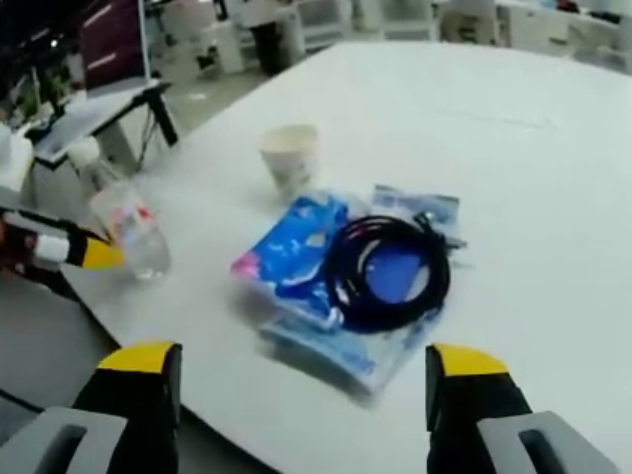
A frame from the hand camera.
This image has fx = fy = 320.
- Please estimate the real-world length of the cup at (x=296, y=165), taking its longest visible dimension.
- 9.2 centimetres
- Tell me how wide the cup at (x=296, y=165) is.
- 5.9 centimetres
- Along the viewing direction, how far away is the bottle at (x=110, y=195)?
- 28.8 centimetres
- Kindly provide the distance between the cup at (x=296, y=165) and the bottle at (x=110, y=195).
- 20.6 centimetres
- How far into the scene is the cup at (x=296, y=165), counting from the camera?
- 35.7 centimetres
